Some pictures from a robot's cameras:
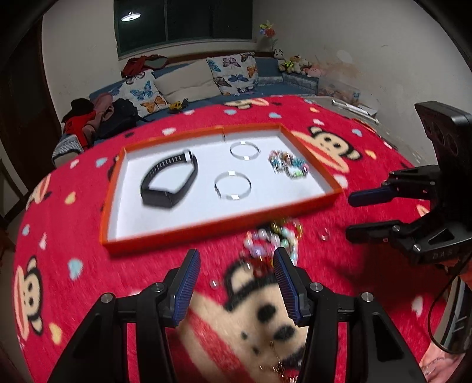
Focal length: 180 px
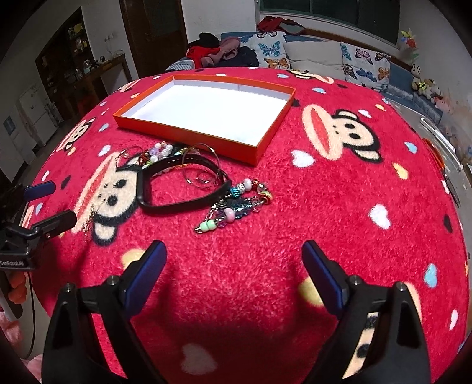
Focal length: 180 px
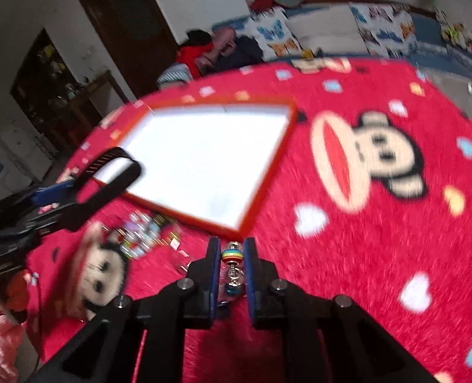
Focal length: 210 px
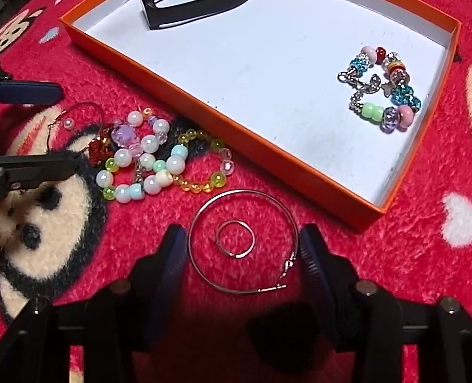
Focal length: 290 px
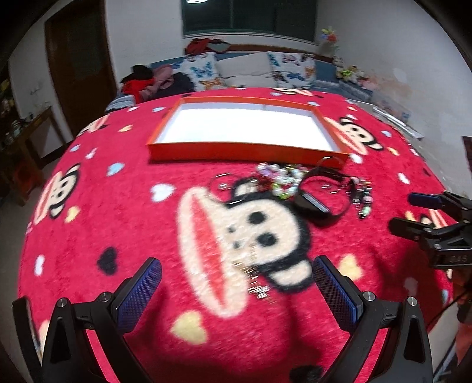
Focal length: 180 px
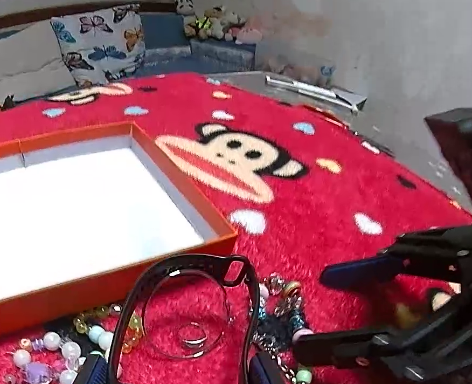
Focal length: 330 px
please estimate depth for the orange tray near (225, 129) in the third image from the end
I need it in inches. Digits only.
5.4
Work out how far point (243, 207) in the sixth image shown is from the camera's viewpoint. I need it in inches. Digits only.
11.3
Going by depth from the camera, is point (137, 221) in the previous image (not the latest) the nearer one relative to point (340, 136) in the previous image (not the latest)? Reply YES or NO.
YES.
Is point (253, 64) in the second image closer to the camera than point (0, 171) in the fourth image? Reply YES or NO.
NO.
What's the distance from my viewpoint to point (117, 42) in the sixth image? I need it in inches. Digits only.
70.1
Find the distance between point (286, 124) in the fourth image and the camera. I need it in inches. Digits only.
6.2
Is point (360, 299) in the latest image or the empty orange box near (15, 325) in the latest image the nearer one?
empty orange box near (15, 325) in the latest image
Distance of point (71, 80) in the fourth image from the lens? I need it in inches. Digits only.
8.0
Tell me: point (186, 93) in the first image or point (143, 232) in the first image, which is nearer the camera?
point (143, 232) in the first image
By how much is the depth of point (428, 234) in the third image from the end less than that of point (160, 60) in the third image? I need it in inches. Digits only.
72.9
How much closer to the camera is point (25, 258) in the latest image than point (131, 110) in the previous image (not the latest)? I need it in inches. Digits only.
9.0
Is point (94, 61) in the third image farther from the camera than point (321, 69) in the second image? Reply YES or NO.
YES.
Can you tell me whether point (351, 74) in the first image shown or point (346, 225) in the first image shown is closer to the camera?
point (346, 225) in the first image shown
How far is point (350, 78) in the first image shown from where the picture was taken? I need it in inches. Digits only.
51.8
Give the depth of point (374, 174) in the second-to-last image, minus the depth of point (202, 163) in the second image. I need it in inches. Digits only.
1.7
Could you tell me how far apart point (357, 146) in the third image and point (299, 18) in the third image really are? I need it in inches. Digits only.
64.2
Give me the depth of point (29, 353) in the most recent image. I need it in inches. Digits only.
5.2
